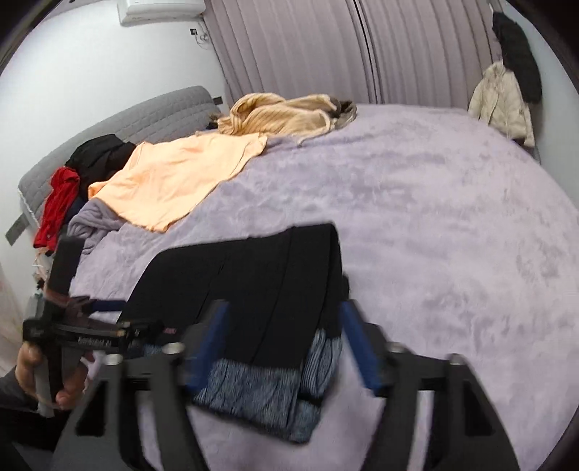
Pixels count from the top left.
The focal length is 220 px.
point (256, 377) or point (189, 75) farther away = point (189, 75)
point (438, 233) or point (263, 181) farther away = point (263, 181)
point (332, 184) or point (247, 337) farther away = point (332, 184)
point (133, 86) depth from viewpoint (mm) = 1040
